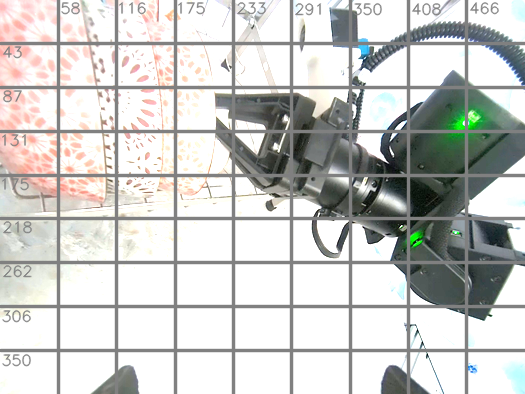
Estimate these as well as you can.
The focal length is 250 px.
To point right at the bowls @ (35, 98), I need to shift 9.6 centimetres to the left and 8.7 centimetres up.
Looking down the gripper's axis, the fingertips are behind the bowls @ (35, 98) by 6.2 centimetres.
